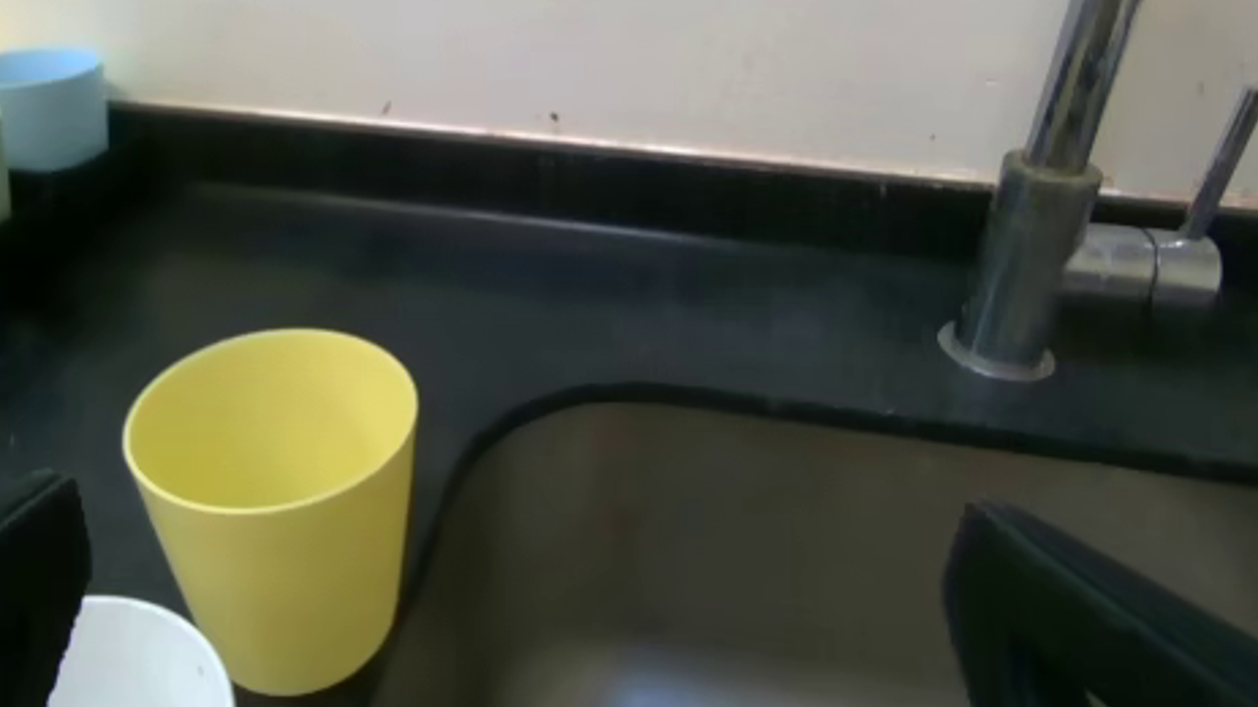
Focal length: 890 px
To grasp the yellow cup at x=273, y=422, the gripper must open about 67 mm.
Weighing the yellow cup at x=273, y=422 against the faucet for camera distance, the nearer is the yellow cup.
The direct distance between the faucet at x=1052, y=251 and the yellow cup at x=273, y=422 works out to 304 mm.
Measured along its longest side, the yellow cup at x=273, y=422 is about 100 mm.
